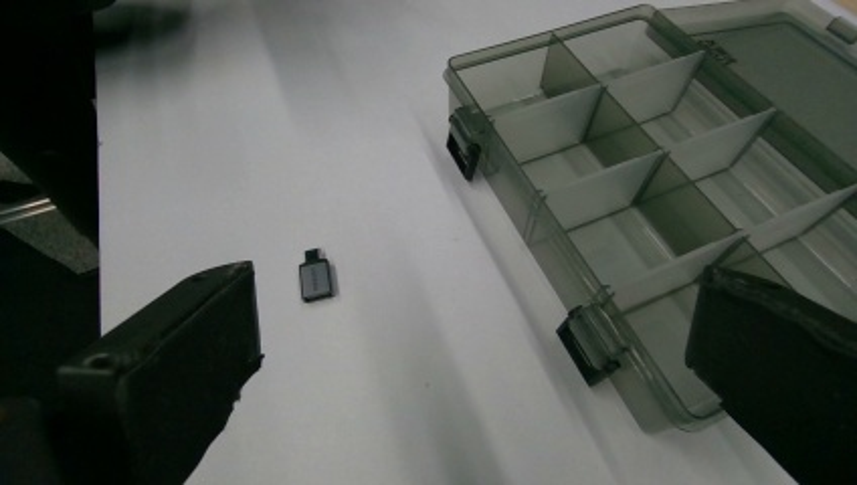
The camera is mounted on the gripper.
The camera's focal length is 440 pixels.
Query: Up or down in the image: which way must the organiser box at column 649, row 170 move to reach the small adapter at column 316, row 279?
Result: Down.
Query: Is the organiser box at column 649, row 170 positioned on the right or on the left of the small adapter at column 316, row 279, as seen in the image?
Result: Right.
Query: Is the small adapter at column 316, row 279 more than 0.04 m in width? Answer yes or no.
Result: No.
